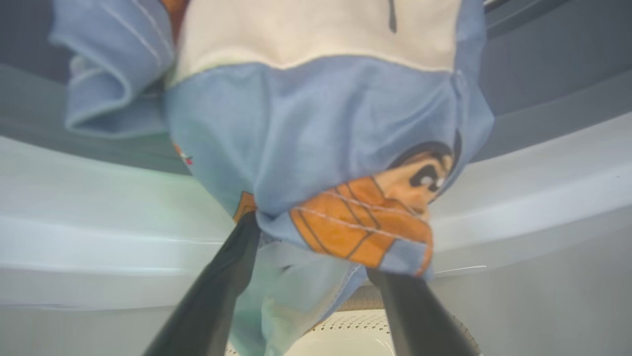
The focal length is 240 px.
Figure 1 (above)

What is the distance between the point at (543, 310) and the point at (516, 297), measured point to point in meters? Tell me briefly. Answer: They're about 0.044 meters apart.
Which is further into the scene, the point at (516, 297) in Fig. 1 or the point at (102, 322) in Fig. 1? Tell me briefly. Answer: I think the point at (516, 297) in Fig. 1.
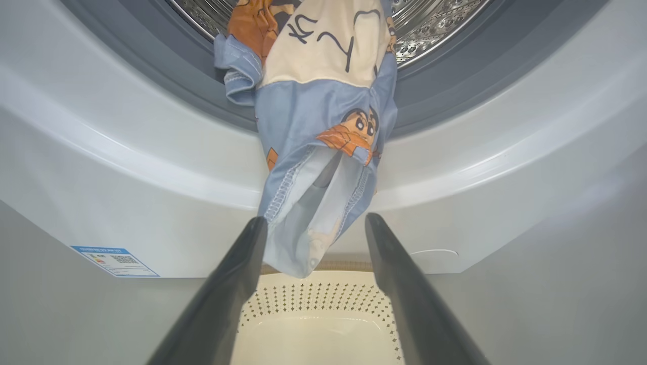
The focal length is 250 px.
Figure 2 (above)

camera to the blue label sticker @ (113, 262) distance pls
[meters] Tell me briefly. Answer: 0.311 meters, roughly.
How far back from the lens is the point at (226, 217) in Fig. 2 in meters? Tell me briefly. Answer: Depth: 0.240 meters.
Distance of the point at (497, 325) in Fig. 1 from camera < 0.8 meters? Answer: yes
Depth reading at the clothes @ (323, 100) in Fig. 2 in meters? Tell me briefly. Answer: About 0.149 meters.
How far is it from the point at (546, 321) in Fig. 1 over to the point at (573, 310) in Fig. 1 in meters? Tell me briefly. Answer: roughly 0.055 meters
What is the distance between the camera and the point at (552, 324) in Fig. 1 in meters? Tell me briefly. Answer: Its depth is about 0.325 meters.
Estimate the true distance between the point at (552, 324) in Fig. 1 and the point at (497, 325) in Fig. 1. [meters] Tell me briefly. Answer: Around 0.090 meters, point to point.
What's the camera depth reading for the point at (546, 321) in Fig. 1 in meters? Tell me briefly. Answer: Depth: 0.327 meters.
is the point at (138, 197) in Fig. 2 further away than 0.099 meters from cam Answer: yes
